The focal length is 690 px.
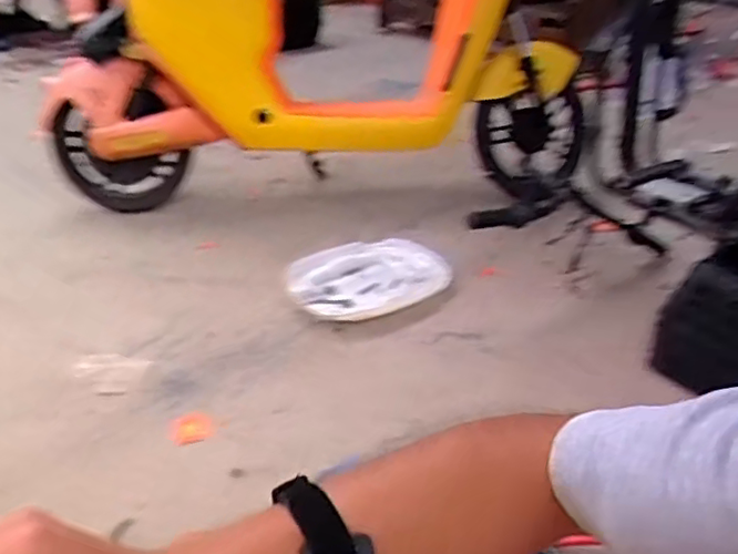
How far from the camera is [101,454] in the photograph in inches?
44.22

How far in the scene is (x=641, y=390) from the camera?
129.7 centimetres

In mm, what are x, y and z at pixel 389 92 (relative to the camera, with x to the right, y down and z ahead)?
(78, -703, 2616)

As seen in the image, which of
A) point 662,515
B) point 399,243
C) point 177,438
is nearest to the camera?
point 662,515

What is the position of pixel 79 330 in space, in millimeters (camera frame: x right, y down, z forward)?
(-599, 111, 1420)

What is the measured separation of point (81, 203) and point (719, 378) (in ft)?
5.279

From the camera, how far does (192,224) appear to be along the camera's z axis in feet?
6.006

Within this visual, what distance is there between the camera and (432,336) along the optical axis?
137.9 centimetres

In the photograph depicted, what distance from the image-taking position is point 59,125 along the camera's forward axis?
1.757 m

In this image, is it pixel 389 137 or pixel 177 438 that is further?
pixel 389 137

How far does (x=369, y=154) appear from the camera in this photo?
1.847 metres

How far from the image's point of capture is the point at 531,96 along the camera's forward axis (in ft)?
6.270

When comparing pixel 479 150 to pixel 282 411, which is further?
pixel 479 150

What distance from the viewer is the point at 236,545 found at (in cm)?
33.3

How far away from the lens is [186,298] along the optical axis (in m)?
1.442

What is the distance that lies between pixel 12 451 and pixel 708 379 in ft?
3.949

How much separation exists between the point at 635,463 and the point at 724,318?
3.193 feet

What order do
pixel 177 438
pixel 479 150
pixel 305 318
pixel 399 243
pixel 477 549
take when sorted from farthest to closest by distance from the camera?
pixel 479 150 → pixel 399 243 → pixel 305 318 → pixel 177 438 → pixel 477 549

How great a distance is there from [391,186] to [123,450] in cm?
112.2

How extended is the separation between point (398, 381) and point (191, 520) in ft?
1.444

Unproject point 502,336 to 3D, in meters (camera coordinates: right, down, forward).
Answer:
(0.268, 0.119, 1.378)

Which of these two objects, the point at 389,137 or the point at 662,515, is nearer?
the point at 662,515

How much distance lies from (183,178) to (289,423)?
946mm
